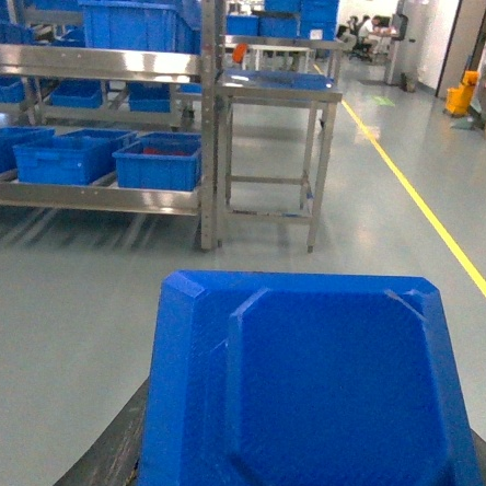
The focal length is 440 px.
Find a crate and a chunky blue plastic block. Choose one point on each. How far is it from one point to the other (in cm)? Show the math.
Crate: pixel (162, 161), depth ≈ 191.2 cm
Chunky blue plastic block: pixel (305, 396), depth ≈ 6.4 cm
Difference in the image plane ≈ 62.7 cm
Depth difference = 191.2 - 6.4 = 184.8 cm
Distance = √(difference in the image plane² + depth difference²) = √(62.7² + 184.8²) = 195.1 cm
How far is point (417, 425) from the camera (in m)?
0.063
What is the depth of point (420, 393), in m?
0.064
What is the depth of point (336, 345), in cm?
6.6
